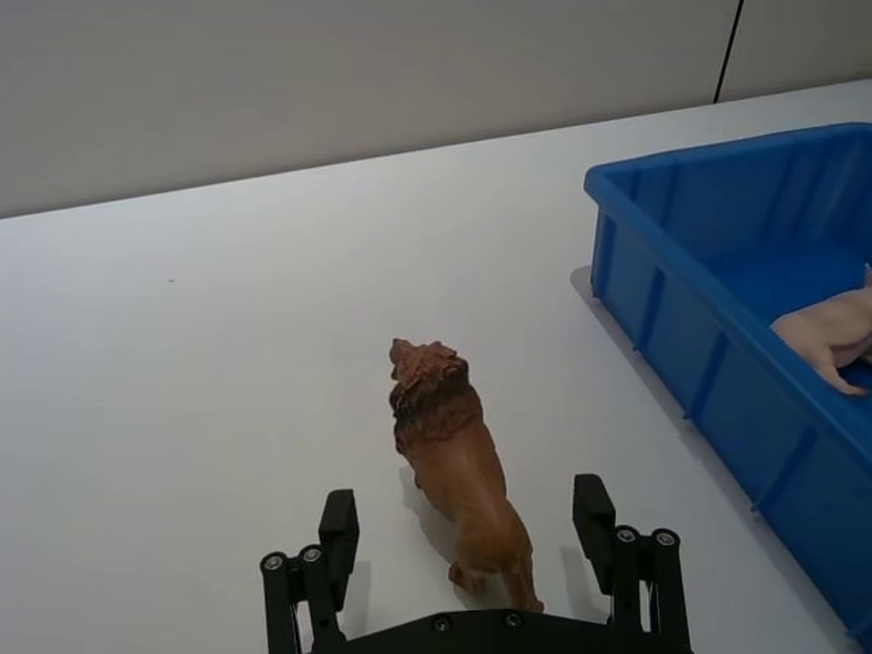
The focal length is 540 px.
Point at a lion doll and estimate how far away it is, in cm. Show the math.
Position in the image: (450, 457)
Endpoints: (409, 342), (491, 574)
Apparent size = sqrt((491 - 409)**2 + (574 - 342)**2) = 246 px
Physical size ~ 7.9 cm
Distance = focal length * physical size / apparent size = 540 * 7.9 / 246 = 17.3 cm
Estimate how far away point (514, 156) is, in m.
0.44
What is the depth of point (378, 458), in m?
0.23
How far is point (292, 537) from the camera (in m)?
0.21
